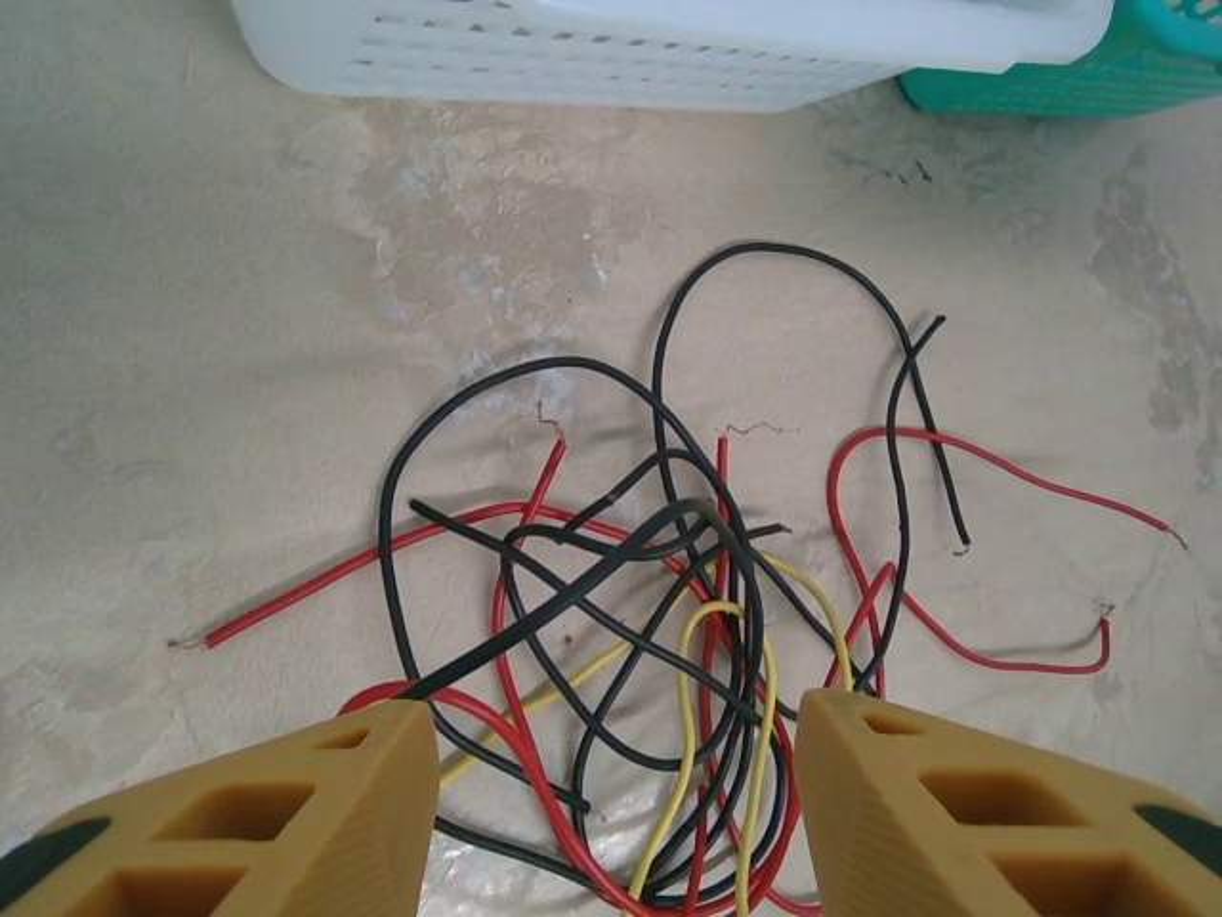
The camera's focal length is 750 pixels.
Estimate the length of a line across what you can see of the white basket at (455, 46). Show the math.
True span ≈ 22.6 cm
Edges: (254, 55), (1083, 55)
Span in pixels = 1083 - 254 = 829 px
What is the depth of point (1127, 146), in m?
0.427
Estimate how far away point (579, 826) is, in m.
0.213
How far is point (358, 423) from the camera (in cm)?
20.2
